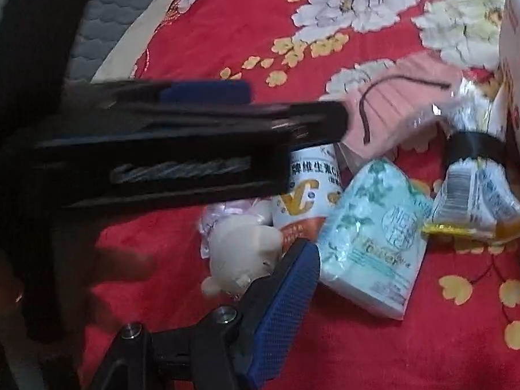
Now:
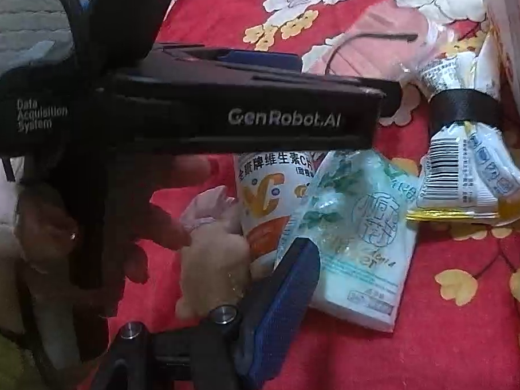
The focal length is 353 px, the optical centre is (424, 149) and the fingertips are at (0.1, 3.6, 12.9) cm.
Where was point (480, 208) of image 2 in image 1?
[482, 228]
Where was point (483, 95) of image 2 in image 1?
[493, 138]
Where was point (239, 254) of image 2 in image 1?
[274, 244]
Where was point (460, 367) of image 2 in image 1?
[456, 353]
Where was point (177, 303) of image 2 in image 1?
[204, 281]
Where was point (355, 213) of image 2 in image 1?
[384, 221]
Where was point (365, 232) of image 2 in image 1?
[390, 236]
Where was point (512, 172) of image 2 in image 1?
[511, 202]
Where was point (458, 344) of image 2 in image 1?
[454, 335]
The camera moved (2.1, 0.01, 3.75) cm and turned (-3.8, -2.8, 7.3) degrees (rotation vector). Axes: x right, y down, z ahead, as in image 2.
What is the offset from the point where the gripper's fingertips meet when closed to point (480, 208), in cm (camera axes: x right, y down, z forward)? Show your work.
Same point in image 1: (482, 228)
Lens distortion: small
Corrected for the turn = (482, 228) rotated by (3.8, 2.8, -7.3) degrees = (507, 195)
Disparity in x = 507 - 480 = 27 px
Pixels from centre = 507 - 424 = 83 px
Depth = (focal length · move right - pixels from centre · move ahead) / disparity = (353 · 2.1 - 83 · 3.75) / 27 = (741.3 - 311.25) / 27 = 430.05 / 27 = 15.9 cm
Right of the camera = (x - centre x) · depth / focal length = (480 - 424) · 15.9 / 353 = 2.5 cm
Down from the camera = (y - centre y) · depth / focal length = (208 - 149) · 15.9 / 353 = 2.7 cm
From the fingertips = (right, down, depth) - fingertips = (2.5, 2.7, 15.9) - (0.1, 3.6, 12.9) = (2.4, -0.9, 3.0) cm
Is that point where the fingertips would close? no
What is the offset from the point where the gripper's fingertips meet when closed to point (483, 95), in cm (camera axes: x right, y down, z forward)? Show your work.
Same point in image 1: (493, 138)
Lens distortion: small
Corrected for the turn = (493, 138) rotated by (3.8, 2.8, -7.3) degrees = (508, 104)
Disparity in x = 508 - 483 = 25 px
Pixels from centre = 508 - 424 = 84 px
Depth = (focal length · move right - pixels from centre · move ahead) / disparity = (353 · 2.1 - 84 · 3.75) / 25 = (741.3 - 315) / 25 = 426.3 / 25 = 17.1 cm
Right of the camera = (x - centre x) · depth / focal length = (483 - 424) · 17.1 / 353 = 2.9 cm
Down from the camera = (y - centre y) · depth / focal length = (95 - 149) · 17.1 / 353 = -2.6 cm
From the fingertips = (right, down, depth) - fingertips = (2.9, -2.6, 17.1) - (0.1, 3.6, 12.9) = (2.8, -6.2, 4.2) cm
Is that point where the fingertips would close? no
